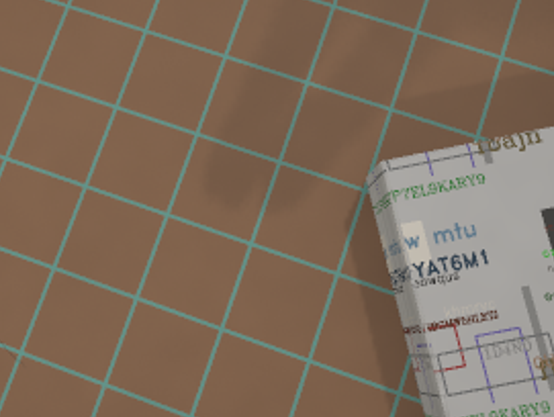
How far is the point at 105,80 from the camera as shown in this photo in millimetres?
234

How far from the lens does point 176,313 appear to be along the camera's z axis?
223 mm

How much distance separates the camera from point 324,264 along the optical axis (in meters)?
0.230

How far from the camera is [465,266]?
21.0 centimetres

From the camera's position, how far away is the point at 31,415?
0.704 feet

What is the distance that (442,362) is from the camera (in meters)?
0.205

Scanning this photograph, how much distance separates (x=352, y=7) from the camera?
0.245 m
